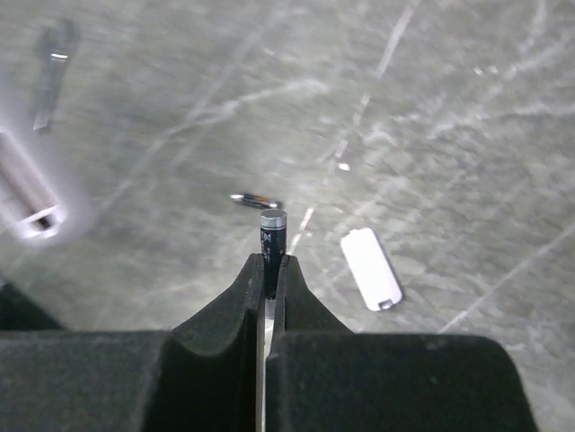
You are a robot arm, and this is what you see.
the spot at [224, 96] depth from viewpoint ... 35.8 centimeters
depth reading for the spot at [306, 64] ... 33.5 centimeters
the spot at [522, 283] distance from viewpoint ... 26.4 centimeters
line length the spot at [187, 220] to the spot at [41, 274] ... 18.2 centimeters
the spot at [522, 283] → the spot at [175, 186] length ... 29.2 centimeters
d(the spot at [62, 76], the spot at [306, 64]) ... 28.3 centimeters
camera-to-spot at [41, 274] distance ... 40.4 centimeters
